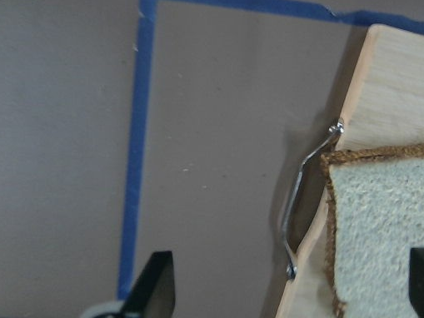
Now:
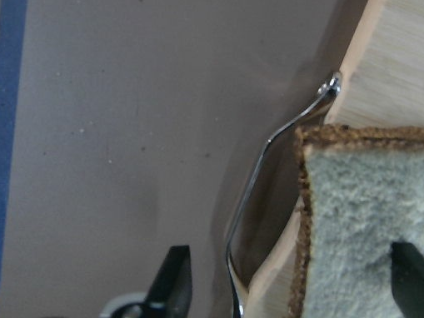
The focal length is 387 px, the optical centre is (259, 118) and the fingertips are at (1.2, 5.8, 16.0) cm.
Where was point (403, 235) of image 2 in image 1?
[389, 209]
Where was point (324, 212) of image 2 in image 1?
[342, 201]
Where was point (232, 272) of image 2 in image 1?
[287, 245]
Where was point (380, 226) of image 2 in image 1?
[375, 206]
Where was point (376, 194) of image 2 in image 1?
[371, 187]
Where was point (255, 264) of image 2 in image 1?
[298, 239]
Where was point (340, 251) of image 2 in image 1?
[353, 223]
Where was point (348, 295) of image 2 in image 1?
[361, 248]
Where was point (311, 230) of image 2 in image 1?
[335, 212]
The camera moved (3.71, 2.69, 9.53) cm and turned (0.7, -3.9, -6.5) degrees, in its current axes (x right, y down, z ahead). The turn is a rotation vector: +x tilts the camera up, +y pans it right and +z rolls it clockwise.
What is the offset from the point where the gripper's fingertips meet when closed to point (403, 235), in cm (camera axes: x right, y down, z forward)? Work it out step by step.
Match in image 1: (389, 209)
Lens distortion: small
With the camera's turn undone = (389, 209) rotated by (-0.7, 3.9, 6.5) degrees = (408, 232)
Parallax in x = 408 - 403 = 5 px, too small to triangulate
Estimated depth ≈ 14.6 cm
Right of the camera = (x - centre x) * depth / focal length = (403 - 259) * 14.6 / 387 = 5.4 cm
Down from the camera = (y - centre y) * depth / focal length = (235 - 118) * 14.6 / 387 = 4.4 cm
From the fingertips = (right, down, depth) - fingertips = (5.4, 4.4, 14.6) - (1.2, 5.8, 16.0) = (4.2, -1.4, -1.4) cm
Between the fingers? maybe
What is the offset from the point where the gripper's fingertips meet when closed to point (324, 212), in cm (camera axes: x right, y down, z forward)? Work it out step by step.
Match in image 1: (342, 201)
Lens distortion: small
With the camera's turn undone = (342, 201) rotated by (-0.7, 3.9, 6.5) degrees = (360, 218)
Parallax in x = 360 - 324 = 36 px
Pixels from centre = 360 - 259 = 101 px
Depth = (focal length * move right - pixels from centre * move ahead) / parallax = (387 * 3.71 - 101 * 9.53) / 36 = (1435.77 - 962.53) / 36 = 473.24 / 36 = 13.1 cm
Right of the camera = (x - centre x) * depth / focal length = (324 - 259) * 13.1 / 387 = 2.2 cm
Down from the camera = (y - centre y) * depth / focal length = (212 - 118) * 13.1 / 387 = 3.2 cm
From the fingertips = (right, down, depth) - fingertips = (2.2, 3.2, 13.1) - (1.2, 5.8, 16.0) = (1.0, -2.6, -2.9) cm
Between the fingers? no
